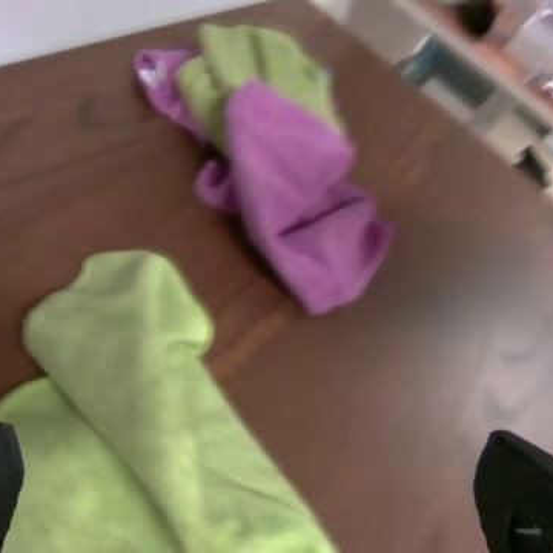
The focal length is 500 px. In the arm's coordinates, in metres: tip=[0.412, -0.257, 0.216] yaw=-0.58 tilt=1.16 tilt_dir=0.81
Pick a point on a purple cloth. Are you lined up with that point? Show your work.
Purple cloth: pixel (321, 238)
Where the gripper would land if lowered straight down: below the image
Offset right in the image ≈ 0.140 m
Offset up in the image ≈ 0.255 m
Image right, in the arm's axes = (cos(yaw), sin(yaw)) = (cos(-0.58), sin(-0.58)) = (0.836, -0.548)
Image up, in the arm's axes = (-sin(yaw), cos(yaw)) = (0.548, 0.836)
Move = offset right × image right + offset up × image up = 0.140 × (0.836, -0.548) + 0.255 × (0.548, 0.836) = (0.257, 0.136) m
Target = tip + move = (0.412, -0.257) + (0.257, 0.136) = (0.669, -0.121) m
Distance to move = √(0.257² + 0.136²) = 0.291 m
Lined up (within 0.02 m)? 0.291 ≥ 0.02, so no
